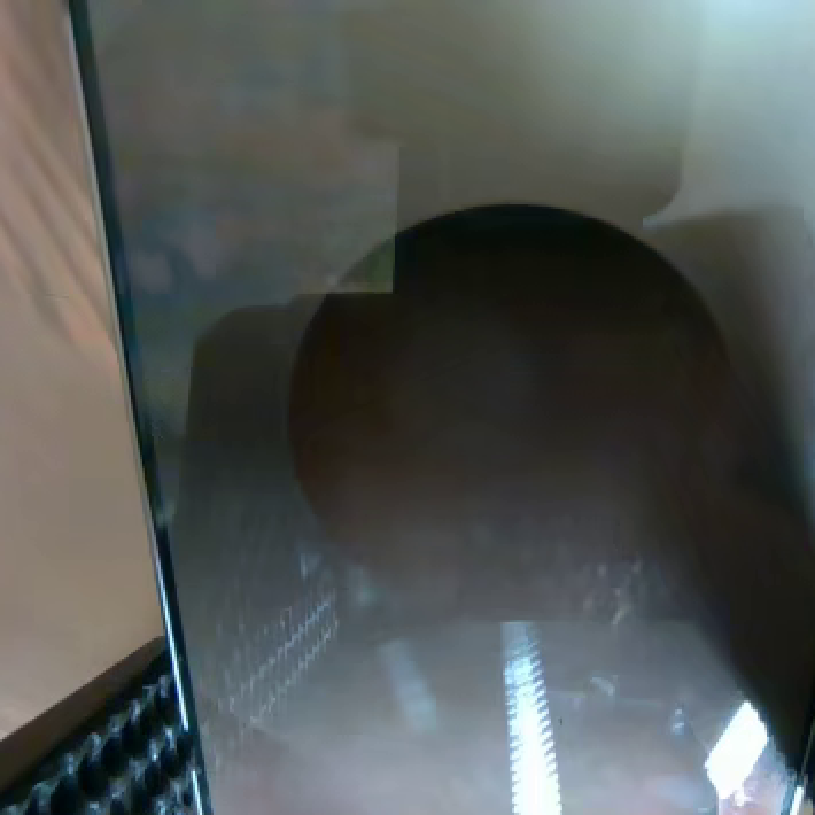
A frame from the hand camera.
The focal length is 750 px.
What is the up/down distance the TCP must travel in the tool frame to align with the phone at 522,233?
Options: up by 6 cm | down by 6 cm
up by 6 cm
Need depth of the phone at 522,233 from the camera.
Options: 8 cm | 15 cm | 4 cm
8 cm
